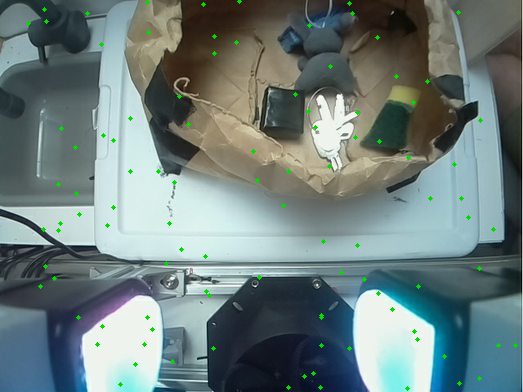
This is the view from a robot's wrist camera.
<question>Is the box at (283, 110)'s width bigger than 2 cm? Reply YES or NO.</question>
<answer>YES</answer>
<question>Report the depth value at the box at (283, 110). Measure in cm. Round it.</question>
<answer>27 cm</answer>
